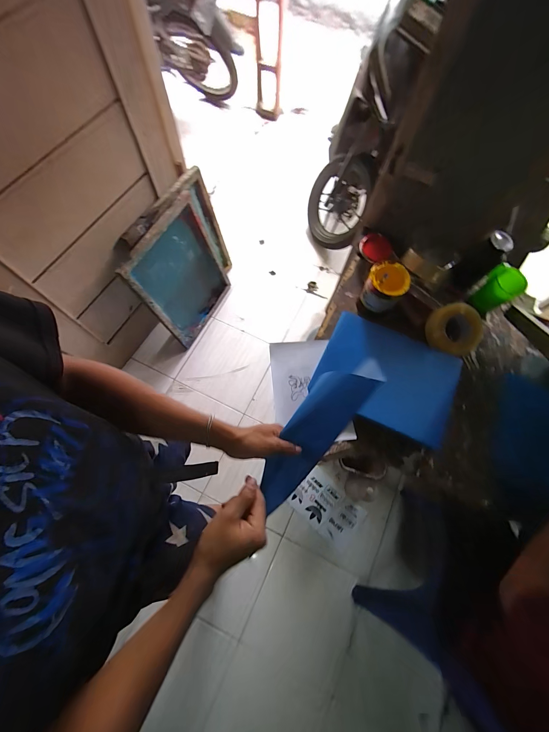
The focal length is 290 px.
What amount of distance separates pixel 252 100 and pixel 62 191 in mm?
2059

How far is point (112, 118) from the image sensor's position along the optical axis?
0.806m

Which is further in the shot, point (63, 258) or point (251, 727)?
point (251, 727)

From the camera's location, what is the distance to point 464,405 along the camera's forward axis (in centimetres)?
82.2

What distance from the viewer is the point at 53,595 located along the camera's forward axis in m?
0.206

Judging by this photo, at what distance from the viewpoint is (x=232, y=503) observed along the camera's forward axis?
15.17 inches

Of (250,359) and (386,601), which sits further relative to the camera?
(250,359)

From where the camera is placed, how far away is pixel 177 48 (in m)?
1.843

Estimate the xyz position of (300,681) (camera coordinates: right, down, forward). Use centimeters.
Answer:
(10.2, 121.8, 109.8)

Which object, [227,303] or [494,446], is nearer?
[494,446]

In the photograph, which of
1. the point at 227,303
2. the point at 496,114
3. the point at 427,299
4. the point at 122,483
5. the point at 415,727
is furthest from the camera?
the point at 227,303

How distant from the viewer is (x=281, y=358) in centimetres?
85.6

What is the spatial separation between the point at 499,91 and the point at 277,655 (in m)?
1.900

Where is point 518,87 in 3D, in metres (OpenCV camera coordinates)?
(0.514, -0.586, 0.604)

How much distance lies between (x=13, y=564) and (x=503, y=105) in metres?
1.074

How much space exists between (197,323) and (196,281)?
0.215 metres

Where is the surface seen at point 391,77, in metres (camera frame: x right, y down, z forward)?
(0.469, -1.151, 1.154)

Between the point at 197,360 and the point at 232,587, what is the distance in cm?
101.8

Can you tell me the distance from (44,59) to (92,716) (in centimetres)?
102.7

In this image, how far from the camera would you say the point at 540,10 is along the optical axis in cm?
50.5

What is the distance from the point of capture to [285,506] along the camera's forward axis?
1.282 m

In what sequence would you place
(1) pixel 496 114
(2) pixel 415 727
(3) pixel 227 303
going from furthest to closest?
(3) pixel 227 303, (2) pixel 415 727, (1) pixel 496 114

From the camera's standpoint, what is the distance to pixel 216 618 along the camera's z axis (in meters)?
1.121
